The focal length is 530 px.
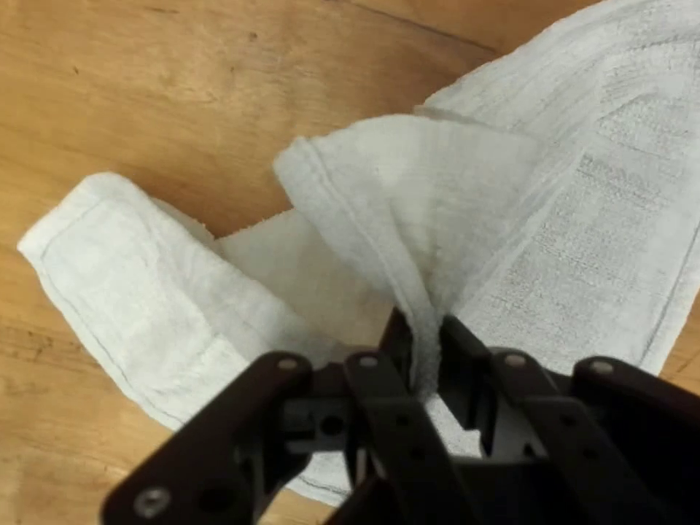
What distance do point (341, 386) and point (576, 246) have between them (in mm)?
238

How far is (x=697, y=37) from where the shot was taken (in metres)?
0.30

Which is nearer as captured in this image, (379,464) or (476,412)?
(379,464)

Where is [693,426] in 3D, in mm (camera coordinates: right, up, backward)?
(66, -32, -107)

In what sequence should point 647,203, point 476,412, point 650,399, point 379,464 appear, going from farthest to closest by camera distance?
point 647,203 > point 476,412 > point 650,399 > point 379,464

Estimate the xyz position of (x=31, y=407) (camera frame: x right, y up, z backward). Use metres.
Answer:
(-0.196, -0.090, -0.320)

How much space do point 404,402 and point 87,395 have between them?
0.28m

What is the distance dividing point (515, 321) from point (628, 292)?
68 millimetres

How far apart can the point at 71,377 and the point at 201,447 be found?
268 millimetres

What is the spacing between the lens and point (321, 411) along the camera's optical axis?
11.7 centimetres

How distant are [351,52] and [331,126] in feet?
0.14

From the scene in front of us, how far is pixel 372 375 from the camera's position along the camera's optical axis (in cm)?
12.1

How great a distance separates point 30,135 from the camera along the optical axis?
0.30 meters

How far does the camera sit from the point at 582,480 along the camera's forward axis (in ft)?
0.28

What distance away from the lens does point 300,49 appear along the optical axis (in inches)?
11.64

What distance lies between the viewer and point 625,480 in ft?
0.27

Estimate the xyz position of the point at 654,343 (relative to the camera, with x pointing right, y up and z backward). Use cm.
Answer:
(18.0, -4.8, -32.6)

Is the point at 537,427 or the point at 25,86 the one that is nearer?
the point at 537,427

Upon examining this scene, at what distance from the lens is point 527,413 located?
0.346 feet

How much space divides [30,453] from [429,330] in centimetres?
29.4

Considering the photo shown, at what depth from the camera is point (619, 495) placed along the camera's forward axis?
0.08 m

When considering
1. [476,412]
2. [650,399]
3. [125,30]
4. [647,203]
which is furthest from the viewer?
[647,203]

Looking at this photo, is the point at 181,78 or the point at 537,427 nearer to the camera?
the point at 537,427
